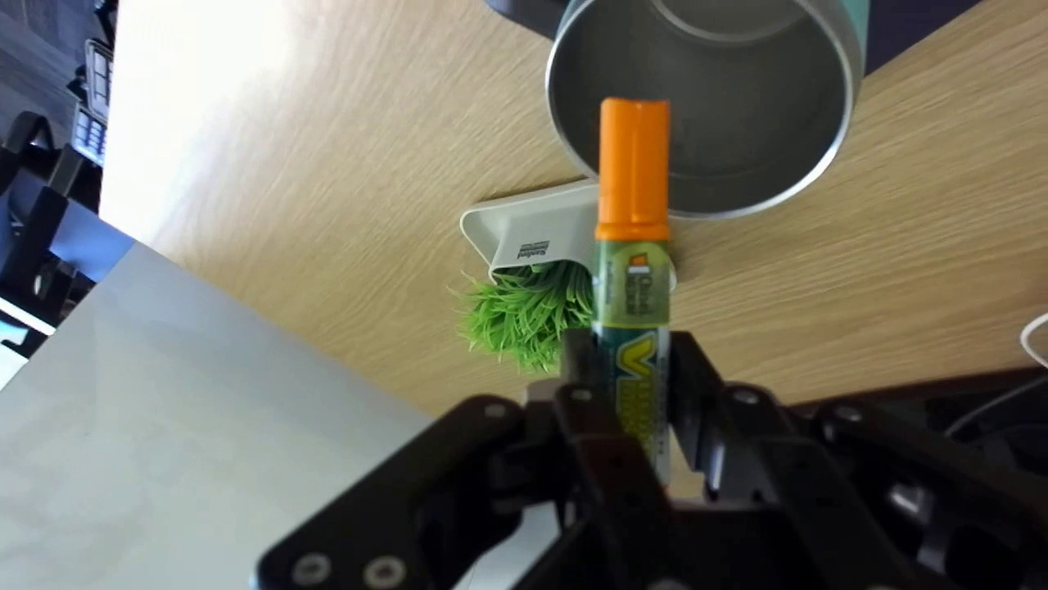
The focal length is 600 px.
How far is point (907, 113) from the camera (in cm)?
28.9
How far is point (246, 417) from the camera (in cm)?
86.4
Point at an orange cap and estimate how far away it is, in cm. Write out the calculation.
Pixel: (634, 120)
Edge pixels: (632, 240), (633, 101)
Span in pixels = √((633 − 632)² + (240 − 101)²) = 139 px
Actual span ≈ 3.5 cm
Distance from the camera = focal length × actual span / span in pixels = 600 × 3.5 / 139 = 15.1 cm
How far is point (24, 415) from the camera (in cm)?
75.3
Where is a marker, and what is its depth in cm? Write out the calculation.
Pixel: (631, 281)
Edge pixels: (595, 290), (669, 291)
Span in pixels = √((669 − 595)² + (291 − 290)²) = 74 px
Actual span ≈ 1.9 cm
Distance from the camera = focal length × actual span / span in pixels = 600 × 1.9 / 74 = 15.4 cm
